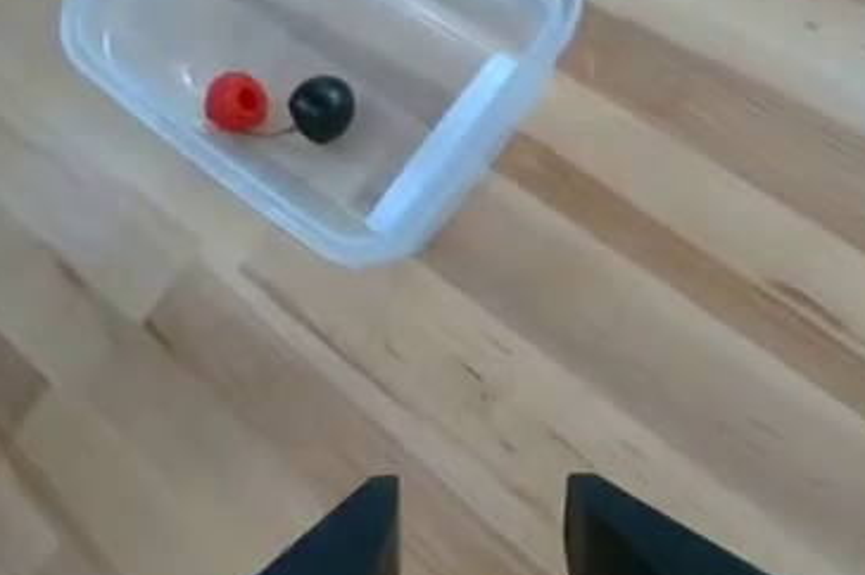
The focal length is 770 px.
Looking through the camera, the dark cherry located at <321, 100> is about 0.29 metres away.
